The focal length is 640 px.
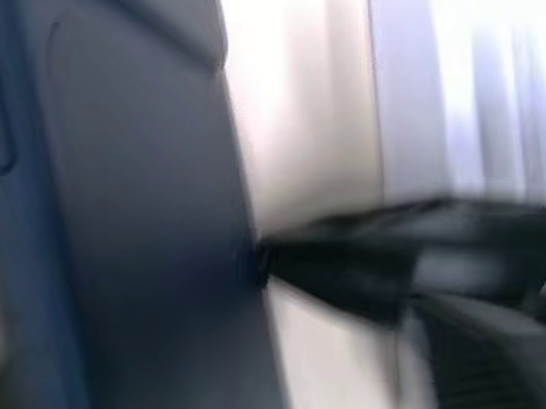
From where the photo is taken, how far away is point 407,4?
0.21 meters

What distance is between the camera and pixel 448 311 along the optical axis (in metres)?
0.09

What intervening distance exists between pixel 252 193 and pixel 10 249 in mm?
91

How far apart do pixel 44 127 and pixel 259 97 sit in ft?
0.32

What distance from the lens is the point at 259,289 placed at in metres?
0.15

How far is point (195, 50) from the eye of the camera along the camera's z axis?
133 millimetres

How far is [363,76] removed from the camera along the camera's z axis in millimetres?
196

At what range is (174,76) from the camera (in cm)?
11.8

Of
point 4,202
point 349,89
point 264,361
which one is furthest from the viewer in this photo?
point 349,89

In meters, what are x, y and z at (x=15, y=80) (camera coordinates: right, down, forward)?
(-0.026, -0.013, 0.064)

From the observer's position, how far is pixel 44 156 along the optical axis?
6.4 centimetres

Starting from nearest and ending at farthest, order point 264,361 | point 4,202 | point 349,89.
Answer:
1. point 4,202
2. point 264,361
3. point 349,89

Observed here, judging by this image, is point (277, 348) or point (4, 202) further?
point (277, 348)

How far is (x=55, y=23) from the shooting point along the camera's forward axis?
7.2 centimetres

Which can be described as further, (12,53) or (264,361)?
(264,361)

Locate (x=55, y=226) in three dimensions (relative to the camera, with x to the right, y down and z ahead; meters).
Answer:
(-0.022, 0.002, 0.063)

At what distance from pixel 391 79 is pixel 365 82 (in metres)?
0.01

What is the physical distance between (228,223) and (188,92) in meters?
0.03

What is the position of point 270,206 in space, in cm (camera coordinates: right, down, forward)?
(-0.1, 0.1, 15.4)

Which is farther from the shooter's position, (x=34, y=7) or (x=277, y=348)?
(x=277, y=348)

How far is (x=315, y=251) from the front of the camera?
0.13m
